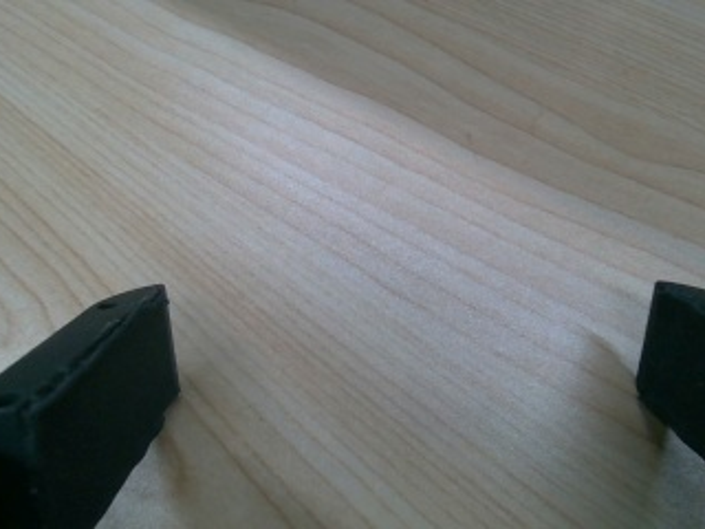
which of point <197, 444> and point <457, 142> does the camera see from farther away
point <457, 142>
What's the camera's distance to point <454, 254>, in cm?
11.2 cm
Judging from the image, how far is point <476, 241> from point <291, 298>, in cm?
4.5 cm
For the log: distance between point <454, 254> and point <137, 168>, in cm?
8.4 cm
